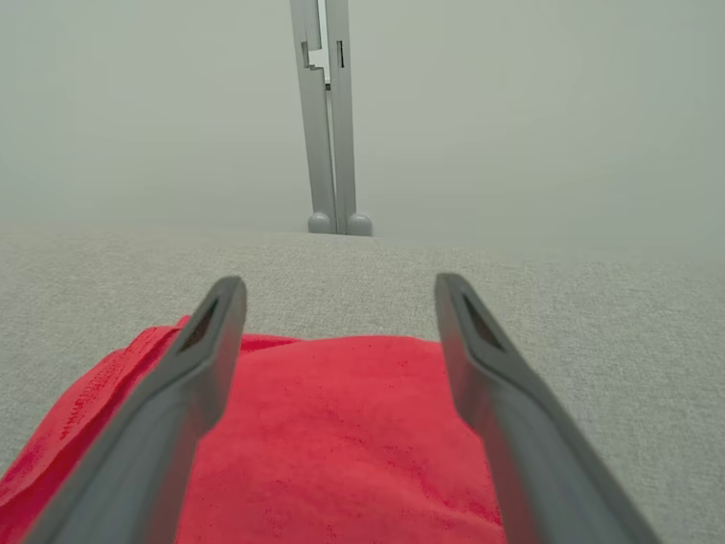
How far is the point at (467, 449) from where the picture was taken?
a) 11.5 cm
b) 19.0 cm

b) 19.0 cm

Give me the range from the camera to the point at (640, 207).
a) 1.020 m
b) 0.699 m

b) 0.699 m

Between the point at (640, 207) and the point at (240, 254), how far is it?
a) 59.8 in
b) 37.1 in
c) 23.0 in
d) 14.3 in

c) 23.0 in

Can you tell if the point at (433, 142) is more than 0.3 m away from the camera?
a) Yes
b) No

a) Yes

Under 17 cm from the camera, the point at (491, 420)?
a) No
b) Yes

b) Yes

